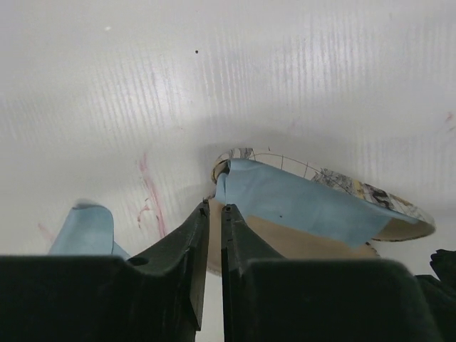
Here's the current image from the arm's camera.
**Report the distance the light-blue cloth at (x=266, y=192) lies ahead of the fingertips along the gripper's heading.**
39 millimeters

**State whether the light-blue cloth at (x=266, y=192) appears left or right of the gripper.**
right

